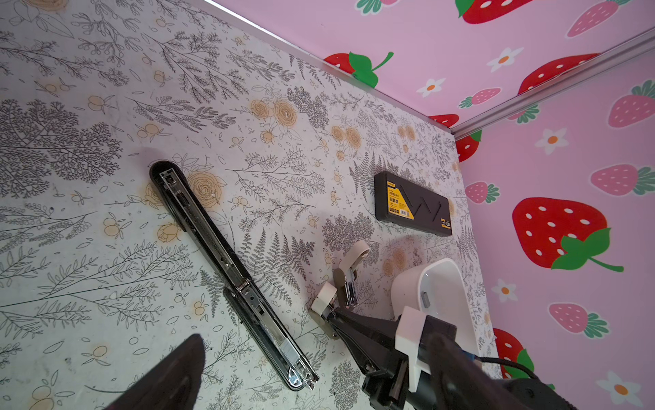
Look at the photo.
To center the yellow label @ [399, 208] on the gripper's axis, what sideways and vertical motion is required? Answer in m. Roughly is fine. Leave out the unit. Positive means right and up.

(0.16, -0.10)

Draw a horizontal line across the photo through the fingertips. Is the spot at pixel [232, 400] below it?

yes

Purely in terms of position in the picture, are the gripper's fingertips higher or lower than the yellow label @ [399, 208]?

lower

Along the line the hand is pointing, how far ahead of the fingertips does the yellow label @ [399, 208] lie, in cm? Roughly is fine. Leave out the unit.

34

